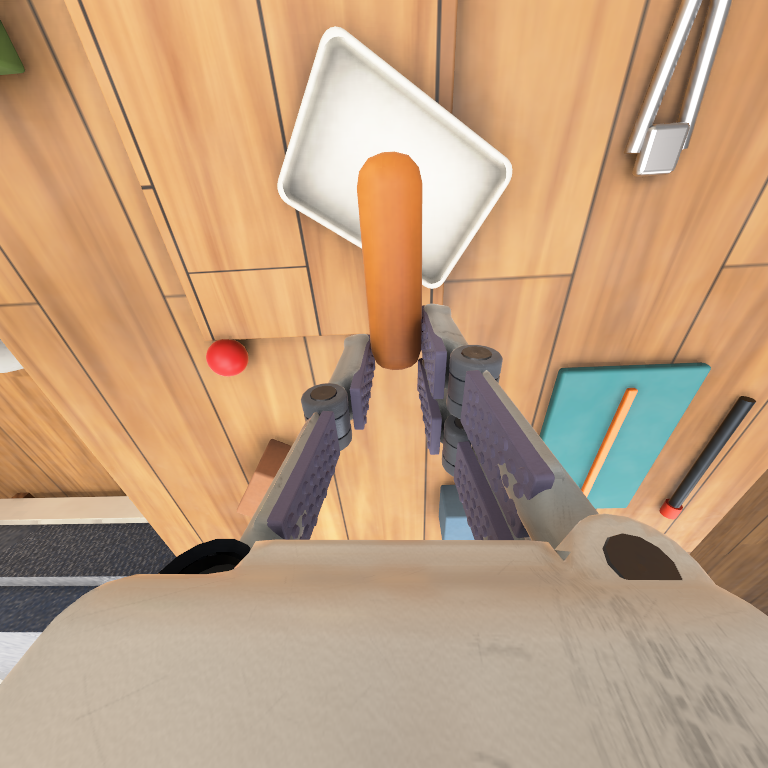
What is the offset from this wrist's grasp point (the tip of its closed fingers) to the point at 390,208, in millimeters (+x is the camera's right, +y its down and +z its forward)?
(-3, -49, -34)

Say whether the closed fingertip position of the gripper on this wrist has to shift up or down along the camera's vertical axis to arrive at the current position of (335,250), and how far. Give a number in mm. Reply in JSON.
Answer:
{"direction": "up", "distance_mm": 98}

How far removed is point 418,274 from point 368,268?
18mm

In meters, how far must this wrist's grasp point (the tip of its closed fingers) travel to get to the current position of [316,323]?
0.160

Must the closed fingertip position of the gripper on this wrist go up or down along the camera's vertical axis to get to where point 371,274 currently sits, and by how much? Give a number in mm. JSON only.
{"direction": "up", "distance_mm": 33}

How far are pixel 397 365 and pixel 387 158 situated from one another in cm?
7.1

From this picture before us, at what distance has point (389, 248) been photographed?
0.102 m

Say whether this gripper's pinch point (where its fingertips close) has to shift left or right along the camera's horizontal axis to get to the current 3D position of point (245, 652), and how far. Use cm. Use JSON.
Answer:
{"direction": "left", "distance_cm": 1.9}

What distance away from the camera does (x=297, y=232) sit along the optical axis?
0.751 ft

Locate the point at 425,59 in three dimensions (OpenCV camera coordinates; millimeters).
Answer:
(24, -191, 178)

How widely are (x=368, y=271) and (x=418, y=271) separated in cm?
1.8

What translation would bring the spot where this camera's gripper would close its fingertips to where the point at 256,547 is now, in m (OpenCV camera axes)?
(-0.024, 0.030, -0.086)

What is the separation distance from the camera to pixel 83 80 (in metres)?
0.196

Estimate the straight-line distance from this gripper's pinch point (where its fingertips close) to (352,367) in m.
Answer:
0.025

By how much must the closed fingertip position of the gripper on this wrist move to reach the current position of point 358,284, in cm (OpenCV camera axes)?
(-2.7, -7.6, 11.9)

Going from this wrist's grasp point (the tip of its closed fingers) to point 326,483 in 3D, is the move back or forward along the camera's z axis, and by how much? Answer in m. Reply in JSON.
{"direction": "back", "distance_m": 0.044}

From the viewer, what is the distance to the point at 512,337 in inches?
11.29

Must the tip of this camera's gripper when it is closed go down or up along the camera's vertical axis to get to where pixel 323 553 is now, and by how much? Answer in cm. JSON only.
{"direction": "down", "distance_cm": 3.0}

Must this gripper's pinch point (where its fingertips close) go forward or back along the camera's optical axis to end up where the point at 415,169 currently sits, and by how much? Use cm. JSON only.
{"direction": "back", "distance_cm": 3.6}

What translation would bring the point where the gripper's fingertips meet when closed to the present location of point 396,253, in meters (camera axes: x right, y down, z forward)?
(-0.001, -0.038, -0.027)
